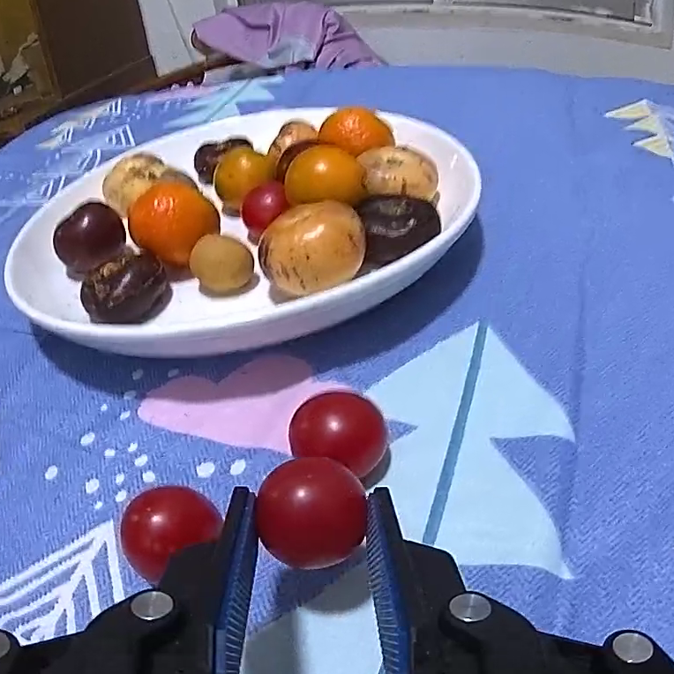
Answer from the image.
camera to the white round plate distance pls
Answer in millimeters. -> I'd say 186 millimetres.
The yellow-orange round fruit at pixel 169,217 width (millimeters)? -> Just about 38 millimetres.
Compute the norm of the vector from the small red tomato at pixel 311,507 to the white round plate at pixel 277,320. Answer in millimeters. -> About 84 millimetres, straight-line.
